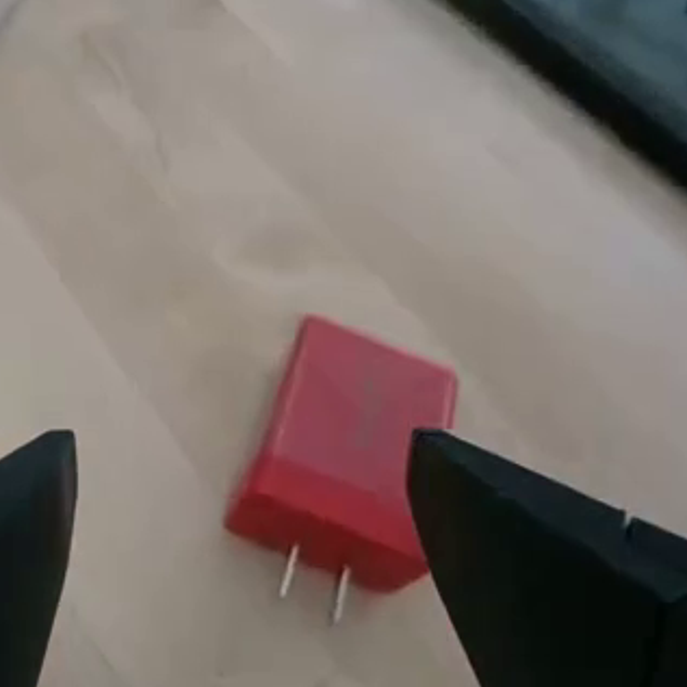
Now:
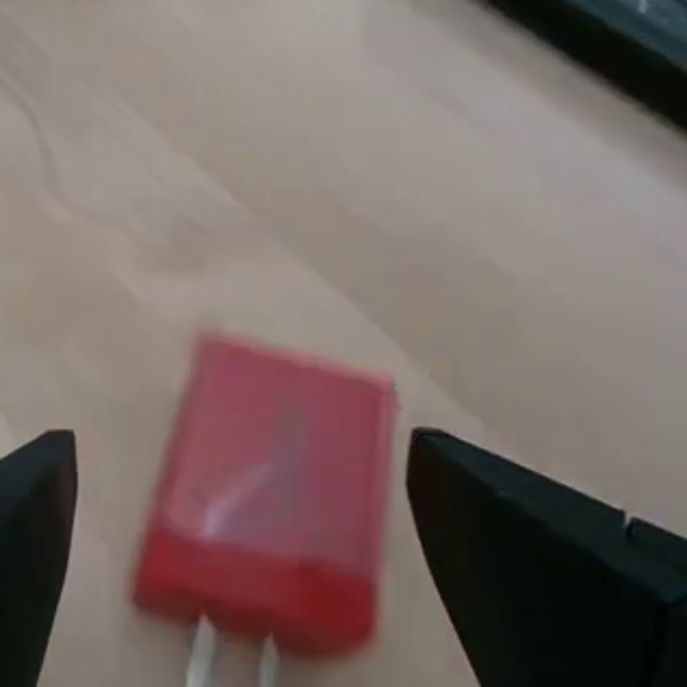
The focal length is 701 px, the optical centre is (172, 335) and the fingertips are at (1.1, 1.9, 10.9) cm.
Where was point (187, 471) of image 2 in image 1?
[285, 420]
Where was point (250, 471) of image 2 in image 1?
[336, 426]
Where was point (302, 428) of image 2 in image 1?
[379, 395]
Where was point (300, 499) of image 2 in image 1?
[376, 453]
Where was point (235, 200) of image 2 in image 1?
[312, 208]
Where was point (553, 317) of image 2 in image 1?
[578, 343]
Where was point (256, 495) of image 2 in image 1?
[341, 446]
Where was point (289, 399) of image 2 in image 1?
[369, 371]
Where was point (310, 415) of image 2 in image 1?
[387, 386]
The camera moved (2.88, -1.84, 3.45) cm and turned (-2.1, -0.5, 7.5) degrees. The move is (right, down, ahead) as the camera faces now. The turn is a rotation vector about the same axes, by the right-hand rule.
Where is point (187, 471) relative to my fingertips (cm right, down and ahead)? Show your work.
Same point in image 1: (285, 420)
Lens distortion: small
With the camera's turn undone = (285, 420) rotated by (2.1, 0.5, -7.5) degrees = (299, 378)
Parallax in x = 299 − 187 = 112 px
Pixels from centre = 299 − 172 = 127 px
Depth = (focal length × move right − pixels from centre × move ahead) ÷ parallax = (701 × 2.88 − 127 × 3.45) ÷ 112 = (2018.88 − 438.15) ÷ 112 = 1580.73 ÷ 112 = 14.1 cm
Right of the camera = (x − centre x) × depth ÷ focal length = (187 − 172) × 14.1 ÷ 701 = 0.3 cm
Down from the camera = (y − centre y) × depth ÷ focal length = (471 − 335) × 14.1 ÷ 701 = 2.7 cm
Offset = (right, down, depth) − fingertips = (0.3, 2.7, 14.1) − (1.1, 1.9, 10.9) = (-0.8, 0.8, 3.2) cm
If I closed now, would that point be between the fingertips? no
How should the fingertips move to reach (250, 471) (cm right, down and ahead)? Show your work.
Same point in image 1: (336, 426)
Lens distortion: small
With the camera's turn undone = (336, 426) rotated by (2.1, 0.5, -7.5) degrees = (351, 378)
Parallax in x = 351 − 250 = 101 px
Pixels from centre = 351 − 172 = 179 px
Depth = (focal length × move right − pixels from centre × move ahead) ÷ parallax = (701 × 2.88 − 179 × 3.45) ÷ 101 = (2018.88 − 617.55) ÷ 101 = 1401.33 ÷ 101 = 13.9 cm
Right of the camera = (x − centre x) × depth ÷ focal length = (250 − 172) × 13.9 ÷ 701 = 1.5 cm
Down from the camera = (y − centre y) × depth ÷ focal length = (471 − 335) × 13.9 ÷ 701 = 2.7 cm
Offset = (right, down, depth) − fingertips = (1.5, 2.7, 13.9) − (1.1, 1.9, 10.9) = (0.4, 0.8, 3.0) cm
If I closed now, would that point be between the fingertips? no
